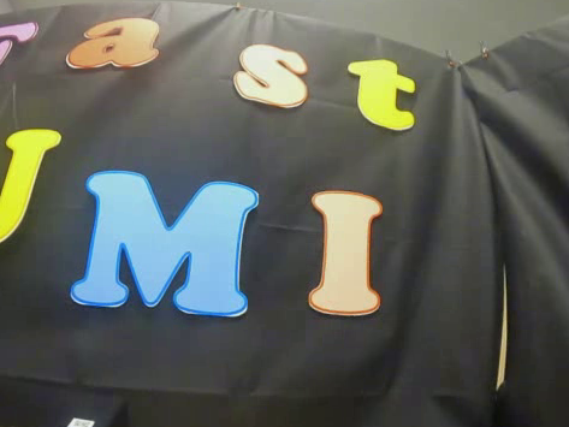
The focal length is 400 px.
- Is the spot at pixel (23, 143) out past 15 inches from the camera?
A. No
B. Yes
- B. Yes
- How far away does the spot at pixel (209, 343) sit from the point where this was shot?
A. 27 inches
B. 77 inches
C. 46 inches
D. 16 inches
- A. 27 inches
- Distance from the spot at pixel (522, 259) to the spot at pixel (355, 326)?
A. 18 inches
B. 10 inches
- A. 18 inches
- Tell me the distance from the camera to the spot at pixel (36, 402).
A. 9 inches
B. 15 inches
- B. 15 inches
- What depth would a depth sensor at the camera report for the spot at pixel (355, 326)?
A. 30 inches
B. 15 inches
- A. 30 inches
